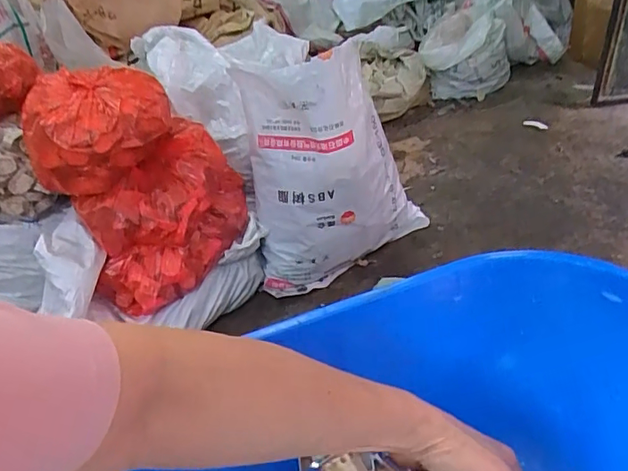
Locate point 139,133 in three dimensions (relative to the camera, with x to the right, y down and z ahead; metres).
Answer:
(-0.349, -0.204, 1.012)

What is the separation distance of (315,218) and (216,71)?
0.486 m

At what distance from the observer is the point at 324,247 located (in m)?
1.227

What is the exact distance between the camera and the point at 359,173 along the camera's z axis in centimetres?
117.3

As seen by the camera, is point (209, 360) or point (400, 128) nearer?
point (209, 360)

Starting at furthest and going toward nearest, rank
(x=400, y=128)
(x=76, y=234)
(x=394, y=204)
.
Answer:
(x=400, y=128) → (x=394, y=204) → (x=76, y=234)

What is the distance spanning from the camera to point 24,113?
101.0 cm

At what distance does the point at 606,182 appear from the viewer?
1556 millimetres

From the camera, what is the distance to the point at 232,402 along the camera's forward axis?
273 millimetres

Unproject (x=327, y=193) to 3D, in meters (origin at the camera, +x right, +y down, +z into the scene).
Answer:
(0.031, -0.094, 1.127)

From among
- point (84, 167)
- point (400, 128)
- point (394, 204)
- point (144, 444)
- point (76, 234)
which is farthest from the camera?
point (400, 128)

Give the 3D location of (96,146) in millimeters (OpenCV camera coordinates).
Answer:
(-419, -171, 977)

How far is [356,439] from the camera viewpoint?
32.2 centimetres

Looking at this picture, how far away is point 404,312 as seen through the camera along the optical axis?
1.356ft

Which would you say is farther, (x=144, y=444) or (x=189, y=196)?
(x=189, y=196)

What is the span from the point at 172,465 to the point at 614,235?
4.597 ft

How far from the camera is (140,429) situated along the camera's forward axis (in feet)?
0.811

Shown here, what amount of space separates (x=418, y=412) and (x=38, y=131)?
36.76 inches

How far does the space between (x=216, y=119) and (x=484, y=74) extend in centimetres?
135.4

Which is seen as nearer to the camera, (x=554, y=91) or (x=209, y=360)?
(x=209, y=360)

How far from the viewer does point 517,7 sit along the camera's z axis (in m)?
2.294

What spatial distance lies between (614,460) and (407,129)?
176.7cm

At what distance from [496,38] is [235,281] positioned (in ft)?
5.384
